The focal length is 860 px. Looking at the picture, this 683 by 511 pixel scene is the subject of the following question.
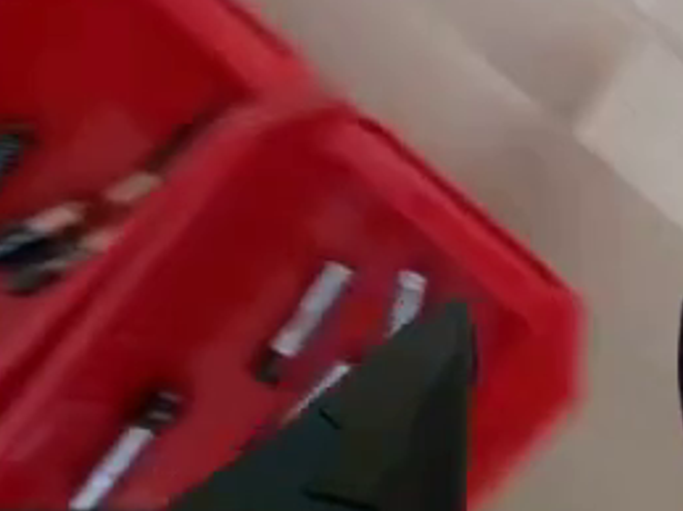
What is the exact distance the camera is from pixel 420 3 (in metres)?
0.30

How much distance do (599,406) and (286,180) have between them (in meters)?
0.14

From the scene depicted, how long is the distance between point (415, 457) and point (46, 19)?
27.5cm

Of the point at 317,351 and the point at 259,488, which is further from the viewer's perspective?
the point at 317,351

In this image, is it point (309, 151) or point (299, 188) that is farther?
point (299, 188)

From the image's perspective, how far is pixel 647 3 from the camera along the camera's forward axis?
0.28m

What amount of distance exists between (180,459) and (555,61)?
0.638 feet

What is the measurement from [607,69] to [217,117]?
0.14 m

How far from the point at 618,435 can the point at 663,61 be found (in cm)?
13.5

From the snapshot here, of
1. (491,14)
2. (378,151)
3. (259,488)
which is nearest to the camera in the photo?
(259,488)

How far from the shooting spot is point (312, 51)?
305 millimetres

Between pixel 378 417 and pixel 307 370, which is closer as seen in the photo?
pixel 378 417

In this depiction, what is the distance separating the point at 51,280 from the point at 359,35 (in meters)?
0.14

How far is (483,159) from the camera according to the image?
0.978ft

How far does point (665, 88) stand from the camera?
0.28 meters

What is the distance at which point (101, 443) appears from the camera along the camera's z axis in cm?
32.8

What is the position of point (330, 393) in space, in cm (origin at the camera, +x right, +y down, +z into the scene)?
(-0.1, 1.2, 7.6)

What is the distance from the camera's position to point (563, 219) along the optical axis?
296mm

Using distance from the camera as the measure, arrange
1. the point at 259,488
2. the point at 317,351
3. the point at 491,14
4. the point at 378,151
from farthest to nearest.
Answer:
1. the point at 317,351
2. the point at 491,14
3. the point at 378,151
4. the point at 259,488

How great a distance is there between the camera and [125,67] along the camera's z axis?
31.5cm

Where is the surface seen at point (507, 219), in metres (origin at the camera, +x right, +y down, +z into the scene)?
(0.059, -0.013, 0.299)

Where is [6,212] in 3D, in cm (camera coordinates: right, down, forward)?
(-11.5, -1.6, 32.9)

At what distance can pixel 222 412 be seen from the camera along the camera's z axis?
1.060 feet
